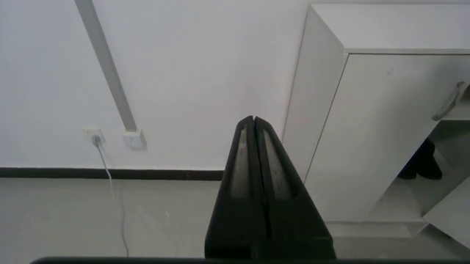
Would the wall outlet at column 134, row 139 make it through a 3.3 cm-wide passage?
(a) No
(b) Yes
a
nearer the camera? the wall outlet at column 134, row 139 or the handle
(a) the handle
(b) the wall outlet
a
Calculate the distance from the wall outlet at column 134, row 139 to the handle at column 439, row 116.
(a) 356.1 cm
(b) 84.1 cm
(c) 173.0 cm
b
